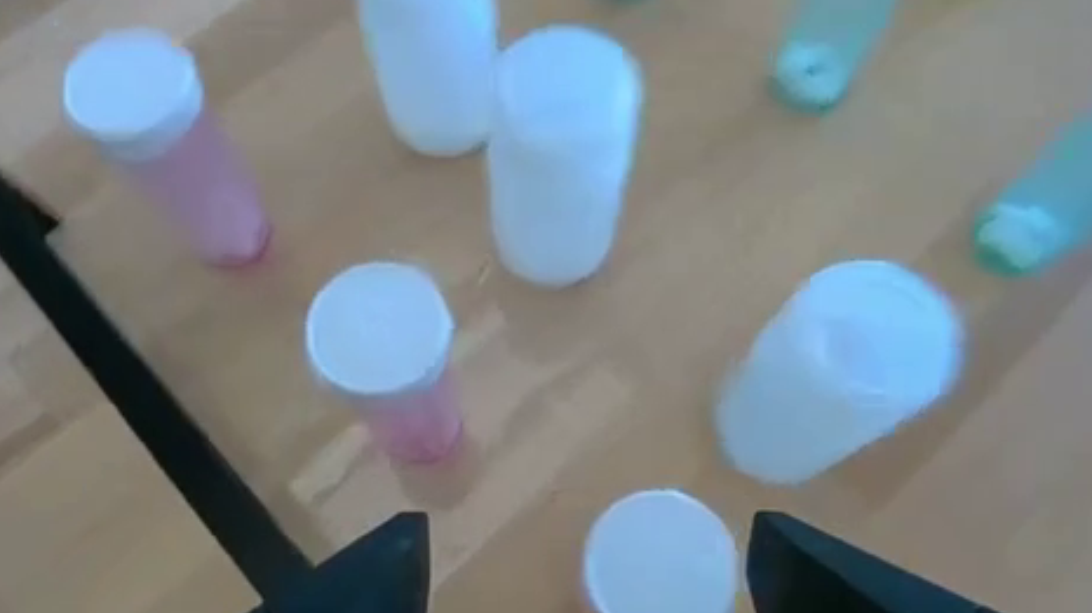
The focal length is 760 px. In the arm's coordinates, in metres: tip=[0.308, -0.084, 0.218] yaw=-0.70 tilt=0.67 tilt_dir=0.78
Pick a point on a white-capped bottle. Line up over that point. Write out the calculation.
White-capped bottle: pixel (663, 567)
Spot straight below the gripper: (538, 603)
Offset right in the image ≈ 0.016 m
Offset up in the image ≈ 0.001 m
Image right, in the arm's axes = (cos(yaw), sin(yaw)) = (cos(-0.70), sin(-0.70)) = (0.765, -0.644)
Image up, in the arm's axes = (-sin(yaw), cos(yaw)) = (0.644, 0.765)
Move = offset right × image right + offset up × image up = 0.016 × (0.765, -0.644) + 0.001 × (0.644, 0.765) = (0.013, -0.010) m
Target = tip + move = (0.308, -0.084) + (0.013, -0.010) = (0.321, -0.094) m
Length of the move = √(0.013² + (-0.010)²) = 0.016 m
Lined up before moving (within 0.02 m)? 0.016 < 0.02, so yes
